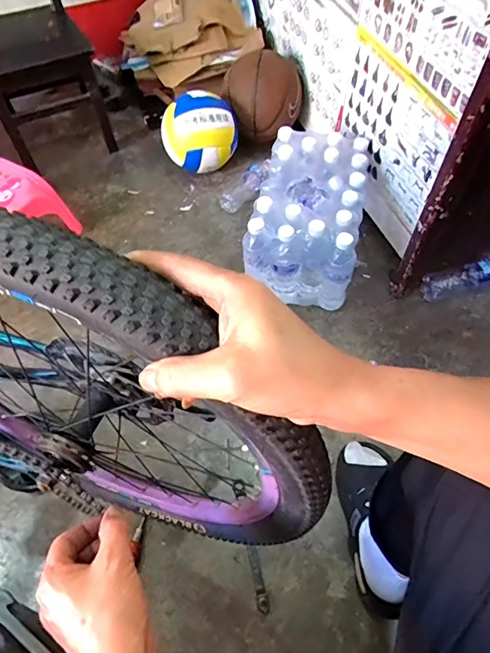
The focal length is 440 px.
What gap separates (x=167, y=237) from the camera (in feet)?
3.816

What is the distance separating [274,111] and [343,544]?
1044 millimetres

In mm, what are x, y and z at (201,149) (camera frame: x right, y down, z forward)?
(-114, -465, 1159)

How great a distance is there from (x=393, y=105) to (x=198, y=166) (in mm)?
524

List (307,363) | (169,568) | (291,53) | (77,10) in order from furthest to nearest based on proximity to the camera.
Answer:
1. (77,10)
2. (291,53)
3. (169,568)
4. (307,363)

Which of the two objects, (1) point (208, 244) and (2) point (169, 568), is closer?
(2) point (169, 568)

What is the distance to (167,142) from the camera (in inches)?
47.12

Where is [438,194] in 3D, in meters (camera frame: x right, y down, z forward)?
(0.340, -0.231, 0.775)

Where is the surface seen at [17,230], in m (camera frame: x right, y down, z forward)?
(-0.131, -0.055, 0.253)

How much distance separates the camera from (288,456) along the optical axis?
1.003ft

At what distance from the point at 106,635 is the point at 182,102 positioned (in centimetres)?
115.1

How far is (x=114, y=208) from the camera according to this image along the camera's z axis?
1237 mm

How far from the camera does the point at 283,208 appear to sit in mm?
952

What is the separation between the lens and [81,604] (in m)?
0.331

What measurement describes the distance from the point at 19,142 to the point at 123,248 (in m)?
0.433

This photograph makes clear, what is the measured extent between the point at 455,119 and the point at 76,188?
100.1cm

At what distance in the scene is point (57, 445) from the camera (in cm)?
40.7

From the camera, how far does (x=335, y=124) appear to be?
1164mm

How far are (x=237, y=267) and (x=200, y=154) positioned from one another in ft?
1.054

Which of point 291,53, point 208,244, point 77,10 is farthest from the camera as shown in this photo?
point 77,10

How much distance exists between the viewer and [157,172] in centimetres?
131.7

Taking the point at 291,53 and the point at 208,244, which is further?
the point at 291,53
